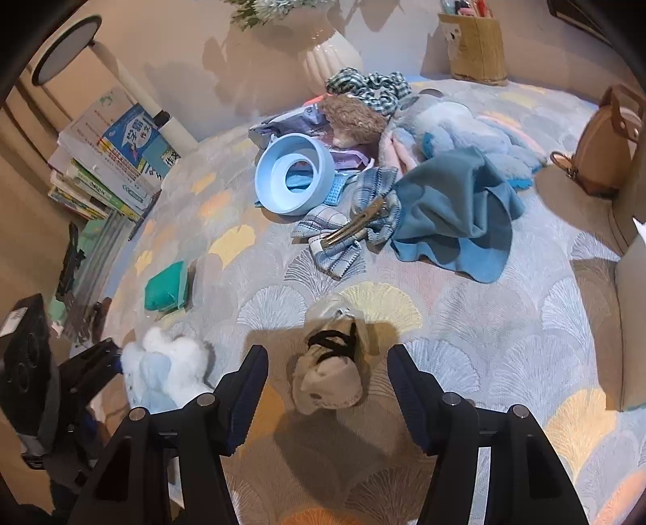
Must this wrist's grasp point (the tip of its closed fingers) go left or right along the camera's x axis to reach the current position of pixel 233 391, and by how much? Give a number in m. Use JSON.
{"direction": "left", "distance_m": 0.035}

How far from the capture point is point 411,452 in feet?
0.312

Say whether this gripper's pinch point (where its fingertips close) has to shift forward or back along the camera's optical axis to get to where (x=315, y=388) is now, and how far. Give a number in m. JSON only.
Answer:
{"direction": "back", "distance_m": 0.022}

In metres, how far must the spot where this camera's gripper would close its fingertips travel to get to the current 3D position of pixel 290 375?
0.028

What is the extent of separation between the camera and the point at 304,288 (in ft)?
0.531

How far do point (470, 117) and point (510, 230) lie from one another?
0.096m

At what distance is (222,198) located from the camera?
10.52 inches

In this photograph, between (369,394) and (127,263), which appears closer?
(369,394)

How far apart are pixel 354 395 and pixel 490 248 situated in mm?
108

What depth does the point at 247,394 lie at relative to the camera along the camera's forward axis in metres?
0.085

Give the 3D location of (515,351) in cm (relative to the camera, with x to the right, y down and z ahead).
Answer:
(9.6, 3.3, 9.6)

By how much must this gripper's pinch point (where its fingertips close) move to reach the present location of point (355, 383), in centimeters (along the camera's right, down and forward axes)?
(1.3, 1.0, -1.8)

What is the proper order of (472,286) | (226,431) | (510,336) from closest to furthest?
1. (226,431)
2. (510,336)
3. (472,286)

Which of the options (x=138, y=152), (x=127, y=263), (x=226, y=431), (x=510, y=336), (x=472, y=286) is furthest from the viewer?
(x=138, y=152)

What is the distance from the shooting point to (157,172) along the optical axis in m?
0.423

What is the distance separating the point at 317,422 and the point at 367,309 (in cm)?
6.8

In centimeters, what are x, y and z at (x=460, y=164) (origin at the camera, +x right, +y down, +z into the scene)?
(6.5, -5.9, 9.7)

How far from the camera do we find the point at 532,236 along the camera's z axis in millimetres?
115

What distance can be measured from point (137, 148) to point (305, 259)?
1.679 feet

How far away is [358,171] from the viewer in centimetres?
18.4

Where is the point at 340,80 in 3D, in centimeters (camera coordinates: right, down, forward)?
(1.2, -17.0, 15.3)

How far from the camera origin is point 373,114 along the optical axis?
153 millimetres

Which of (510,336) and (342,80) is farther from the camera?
(342,80)

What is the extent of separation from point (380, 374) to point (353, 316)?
0.120ft

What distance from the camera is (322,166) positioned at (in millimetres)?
164

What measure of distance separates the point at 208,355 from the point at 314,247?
111 mm
